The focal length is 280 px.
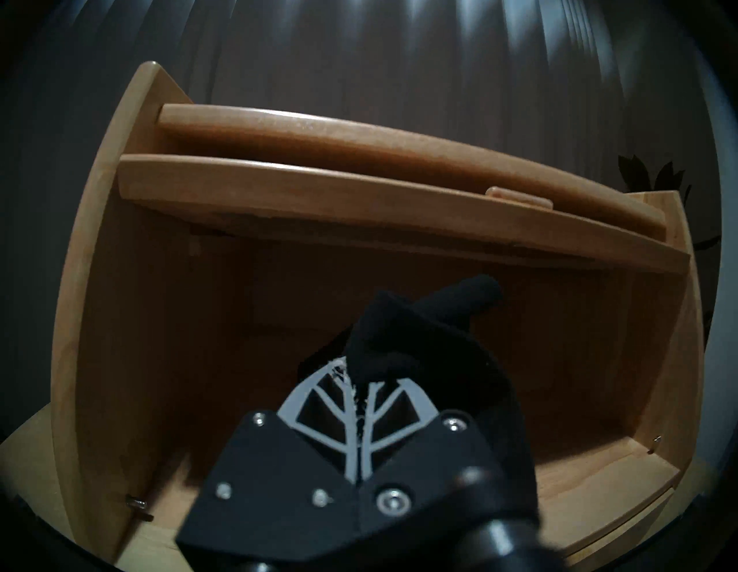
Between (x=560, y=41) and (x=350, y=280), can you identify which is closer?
(x=350, y=280)

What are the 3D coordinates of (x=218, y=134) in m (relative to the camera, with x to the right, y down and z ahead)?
(-0.069, -0.071, 0.122)

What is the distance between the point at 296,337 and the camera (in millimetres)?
394

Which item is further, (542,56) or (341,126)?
(542,56)

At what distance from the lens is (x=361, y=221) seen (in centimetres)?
11.8

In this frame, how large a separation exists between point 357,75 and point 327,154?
1.038 meters

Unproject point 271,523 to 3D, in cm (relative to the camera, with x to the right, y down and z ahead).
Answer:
(-1.8, 4.6, 4.7)

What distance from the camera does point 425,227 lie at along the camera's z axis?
0.122 metres

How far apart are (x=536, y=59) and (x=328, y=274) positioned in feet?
4.762

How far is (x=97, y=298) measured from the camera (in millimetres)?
94

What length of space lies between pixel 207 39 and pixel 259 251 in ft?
3.196

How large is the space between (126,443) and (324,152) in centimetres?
17.2

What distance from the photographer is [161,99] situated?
0.383ft

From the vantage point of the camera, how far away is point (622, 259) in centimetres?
15.0

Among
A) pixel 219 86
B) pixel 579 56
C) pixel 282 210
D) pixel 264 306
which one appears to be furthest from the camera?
pixel 579 56

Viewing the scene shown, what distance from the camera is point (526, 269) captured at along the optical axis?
0.368 m

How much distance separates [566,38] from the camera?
1084 mm

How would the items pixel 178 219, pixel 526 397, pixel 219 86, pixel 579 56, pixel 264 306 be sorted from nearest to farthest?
pixel 178 219 < pixel 526 397 < pixel 264 306 < pixel 219 86 < pixel 579 56

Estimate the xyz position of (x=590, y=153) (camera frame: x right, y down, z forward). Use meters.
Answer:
(1.040, -0.603, 1.113)

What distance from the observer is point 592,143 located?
3.658ft

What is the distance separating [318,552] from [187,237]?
18.9 cm

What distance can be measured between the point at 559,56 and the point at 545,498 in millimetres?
1762

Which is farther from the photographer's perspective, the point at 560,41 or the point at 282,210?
the point at 560,41
